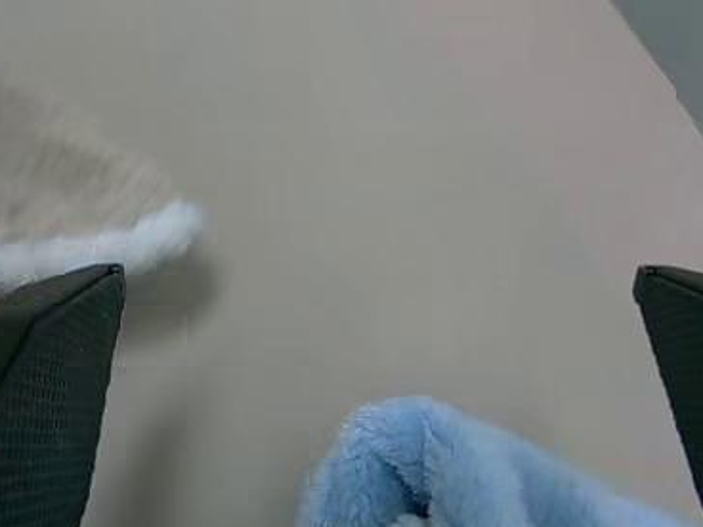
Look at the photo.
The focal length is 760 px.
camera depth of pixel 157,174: 6 inches
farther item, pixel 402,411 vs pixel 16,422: pixel 402,411
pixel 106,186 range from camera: 5 inches
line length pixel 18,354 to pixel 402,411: 3 inches
